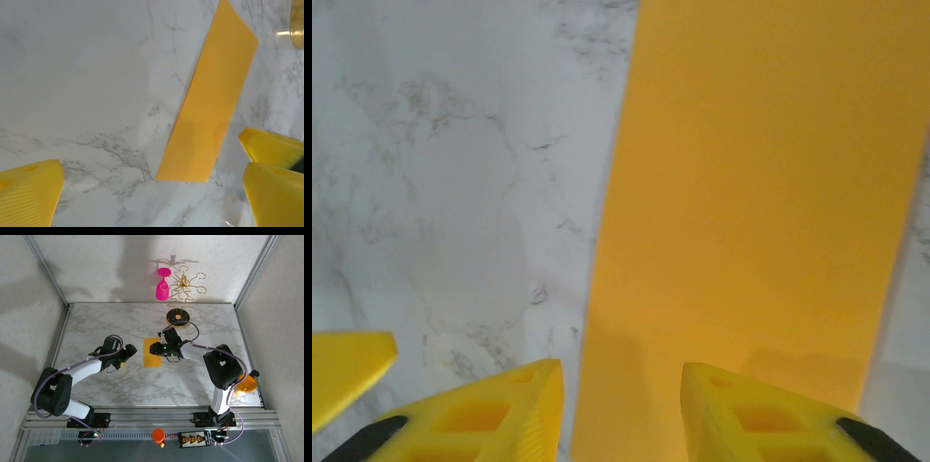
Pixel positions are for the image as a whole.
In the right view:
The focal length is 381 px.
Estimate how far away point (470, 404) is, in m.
0.070
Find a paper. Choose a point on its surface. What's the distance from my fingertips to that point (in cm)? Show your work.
Where the fingertips would meet: at (623, 380), depth ≈ 9.3 cm
Paper: at (756, 192), depth ≈ 12.0 cm
Ahead = object depth - fingertip depth = 12.0 - 9.3 = 2.7 cm
Right of the fingertips ≈ 4.2 cm
Down from the fingertips ≈ -4.9 cm
Distance = sqrt(ahead^2 + right^2 + down^2) = sqrt(2.7^2 + 4.2^2 + (-4.9)^2) = 7.0 cm
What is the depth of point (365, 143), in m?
0.310
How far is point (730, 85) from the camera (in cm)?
12.5
